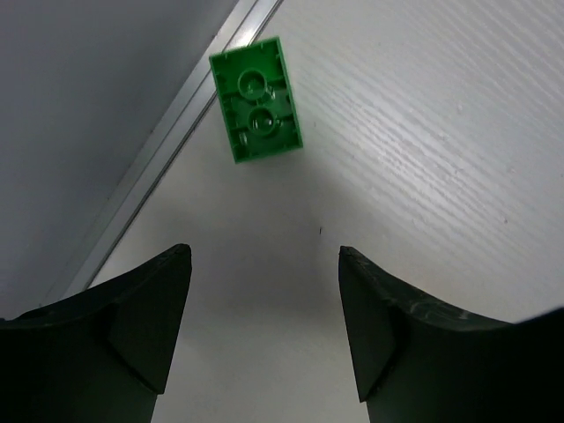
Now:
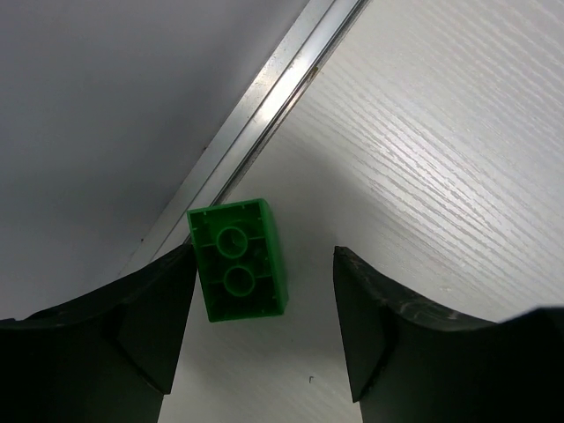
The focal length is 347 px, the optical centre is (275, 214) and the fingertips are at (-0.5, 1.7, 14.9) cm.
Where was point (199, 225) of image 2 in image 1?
[218, 73]
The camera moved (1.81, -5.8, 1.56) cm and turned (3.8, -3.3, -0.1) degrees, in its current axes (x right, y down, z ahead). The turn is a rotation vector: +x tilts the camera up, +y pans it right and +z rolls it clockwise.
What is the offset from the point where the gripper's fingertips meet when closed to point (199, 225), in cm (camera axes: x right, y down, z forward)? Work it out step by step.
Same point in image 1: (218, 73)
Lens distortion: small
Without the rotation = (218, 73) rotated by (-3.8, 3.3, 0.1) degrees = (240, 100)
Disparity in y = 100 - 225 = -125 px
Pixels from centre = 100 - 214 = -114 px
Depth = (focal length * move down - pixels from centre * move ahead) / disparity = (347 * (-5.8) - (-114) * 1.56) / (-125) = (-2012.6 - (-177.84)) / (-125) = -1834.76 / (-125) = 14.7 cm
Right of the camera = (x - centre x) * depth / focal length = (199 - 275) * 14.7 / 347 = -3.2 cm
Down from the camera = (y - centre y) * depth / focal length = (225 - 214) * 14.7 / 347 = 0.5 cm
From the fingertips = (right, down, depth) - fingertips = (-3.2, 0.5, 14.7) - (-0.5, 1.7, 14.9) = (-2.7, -1.2, -0.2) cm
Would the fingertips close on that exact spot? maybe
